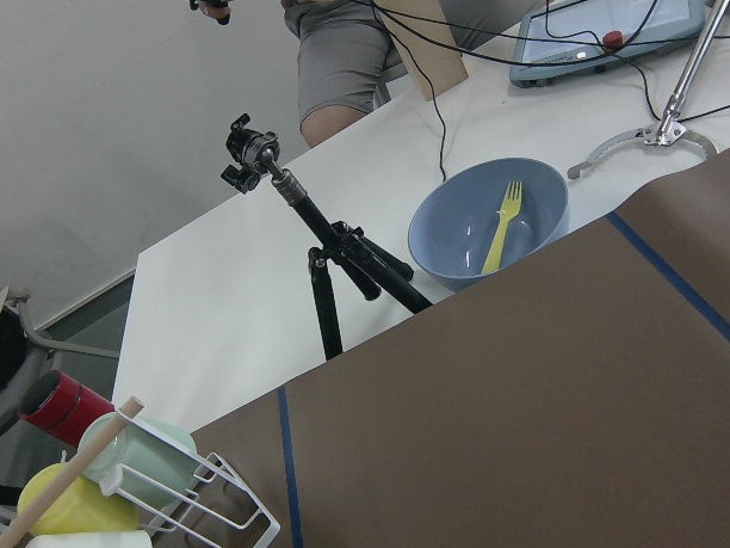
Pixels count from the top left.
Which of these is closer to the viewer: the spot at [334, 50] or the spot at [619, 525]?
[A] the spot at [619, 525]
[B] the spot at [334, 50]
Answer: [A]
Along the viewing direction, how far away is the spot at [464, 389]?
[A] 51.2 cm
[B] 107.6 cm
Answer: [A]
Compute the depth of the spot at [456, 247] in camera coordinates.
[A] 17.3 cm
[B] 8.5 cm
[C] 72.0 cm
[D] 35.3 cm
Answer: [C]
